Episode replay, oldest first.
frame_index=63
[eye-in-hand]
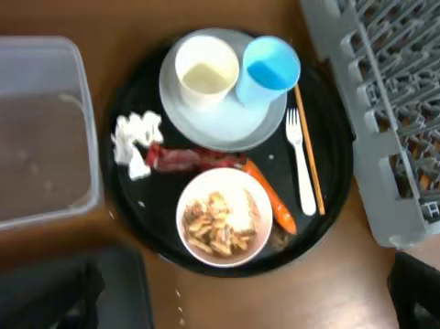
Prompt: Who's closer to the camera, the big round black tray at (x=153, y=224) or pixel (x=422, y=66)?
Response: big round black tray at (x=153, y=224)

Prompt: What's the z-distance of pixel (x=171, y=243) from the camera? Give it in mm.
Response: 392

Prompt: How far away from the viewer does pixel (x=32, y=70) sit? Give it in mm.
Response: 364

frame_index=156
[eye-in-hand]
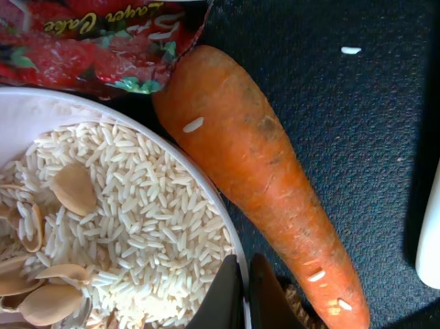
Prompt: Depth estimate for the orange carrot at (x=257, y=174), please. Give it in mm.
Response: 93

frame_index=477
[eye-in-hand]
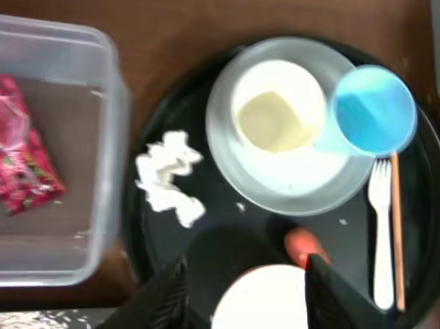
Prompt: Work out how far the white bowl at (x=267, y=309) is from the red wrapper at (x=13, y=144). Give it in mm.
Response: 291

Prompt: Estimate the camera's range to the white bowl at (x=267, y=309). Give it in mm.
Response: 287

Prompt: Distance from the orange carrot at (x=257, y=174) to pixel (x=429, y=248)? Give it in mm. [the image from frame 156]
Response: 79

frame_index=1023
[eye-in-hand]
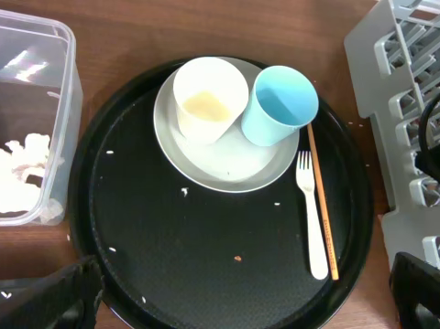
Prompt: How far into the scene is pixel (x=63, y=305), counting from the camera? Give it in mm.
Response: 81

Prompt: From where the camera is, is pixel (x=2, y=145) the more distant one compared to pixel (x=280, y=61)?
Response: no

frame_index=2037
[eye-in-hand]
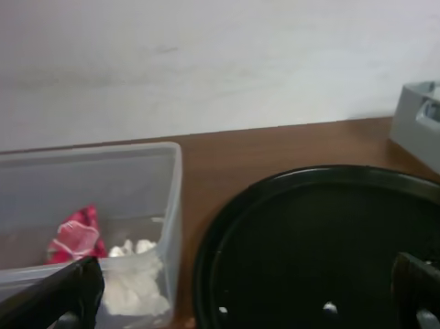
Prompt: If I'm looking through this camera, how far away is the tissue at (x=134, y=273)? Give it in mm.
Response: 224

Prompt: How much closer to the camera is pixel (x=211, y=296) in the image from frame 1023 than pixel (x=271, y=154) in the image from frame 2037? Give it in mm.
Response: 205

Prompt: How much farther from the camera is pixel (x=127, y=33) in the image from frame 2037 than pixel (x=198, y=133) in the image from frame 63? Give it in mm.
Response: 121

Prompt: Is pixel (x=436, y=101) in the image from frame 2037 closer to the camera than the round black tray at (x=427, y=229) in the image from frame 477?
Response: no

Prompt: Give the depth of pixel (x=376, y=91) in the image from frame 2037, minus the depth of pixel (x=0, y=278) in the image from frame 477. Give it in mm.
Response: 399

